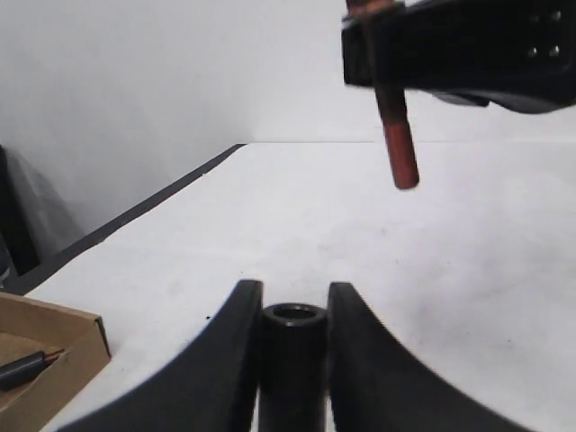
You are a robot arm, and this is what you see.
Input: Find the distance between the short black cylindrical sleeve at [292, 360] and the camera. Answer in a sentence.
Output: In this image, the depth of the short black cylindrical sleeve at [292, 360] is roughly 10.5 centimeters.
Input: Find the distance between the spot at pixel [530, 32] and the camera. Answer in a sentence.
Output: In this image, the depth of the spot at pixel [530, 32] is roughly 15.7 centimeters.
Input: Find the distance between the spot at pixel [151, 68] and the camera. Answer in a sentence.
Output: In this image, the depth of the spot at pixel [151, 68] is roughly 87.1 centimeters.
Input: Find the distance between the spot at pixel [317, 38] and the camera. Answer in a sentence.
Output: In this image, the depth of the spot at pixel [317, 38] is roughly 70.9 centimeters.
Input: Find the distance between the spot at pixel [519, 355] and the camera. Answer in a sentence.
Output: In this image, the depth of the spot at pixel [519, 355] is roughly 31.0 centimeters.
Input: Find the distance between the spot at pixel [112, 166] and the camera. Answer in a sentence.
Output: In this image, the depth of the spot at pixel [112, 166] is roughly 105.8 centimeters.
